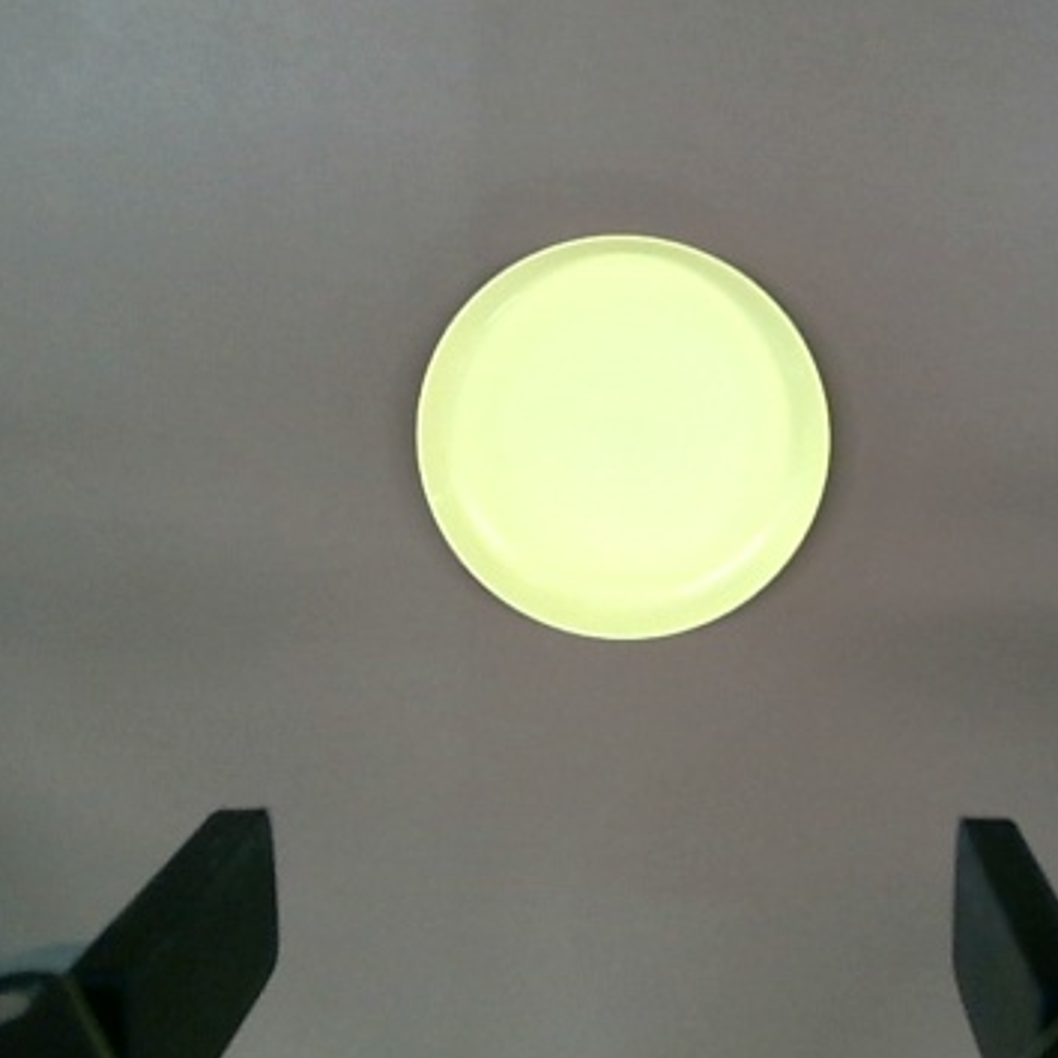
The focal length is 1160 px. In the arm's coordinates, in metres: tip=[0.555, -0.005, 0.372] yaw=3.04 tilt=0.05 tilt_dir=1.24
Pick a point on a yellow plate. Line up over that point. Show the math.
Yellow plate: at (626, 440)
Where the gripper would land: (681, 424)
Offset right in the picture ≈ -0.025 m
Offset up in the picture ≈ -0.007 m
Picture right, in the arm's axes = (cos(yaw), sin(yaw)) = (cos(3.04), sin(3.04)) = (-0.995, 0.101)
Picture up, in the arm's axes = (-sin(yaw), cos(yaw)) = (-0.101, -0.995)
Move = offset right * picture right + offset up * picture up = -0.025 * (-0.995, 0.101) + (-0.007) * (-0.101, -0.995) = (0.026, 0.004) m
New position = tip + move = (0.555, -0.005) + (0.026, 0.004) = (0.581, -0.001) m
Distance to move = sqrt(0.026^2 + 0.004^2) = 0.026 m
Lined up to begin with (within 0.02 m)? 0.026 >= 0.02, so no
